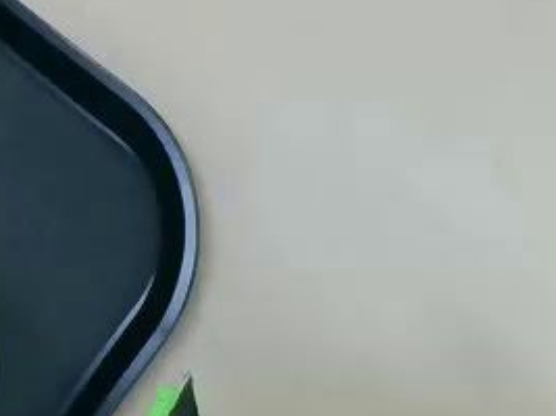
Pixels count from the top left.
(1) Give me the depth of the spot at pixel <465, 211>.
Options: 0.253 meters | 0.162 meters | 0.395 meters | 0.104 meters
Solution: 0.253 meters
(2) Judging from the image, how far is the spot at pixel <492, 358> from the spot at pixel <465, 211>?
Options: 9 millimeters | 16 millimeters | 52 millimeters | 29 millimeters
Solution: 52 millimeters
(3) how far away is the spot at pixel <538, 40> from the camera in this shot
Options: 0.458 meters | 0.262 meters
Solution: 0.262 meters
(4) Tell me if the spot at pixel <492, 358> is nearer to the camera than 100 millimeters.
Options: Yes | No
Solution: No
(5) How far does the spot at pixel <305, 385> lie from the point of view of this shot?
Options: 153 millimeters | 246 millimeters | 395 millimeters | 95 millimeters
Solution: 246 millimeters
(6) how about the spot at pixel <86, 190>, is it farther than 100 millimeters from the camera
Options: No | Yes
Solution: Yes
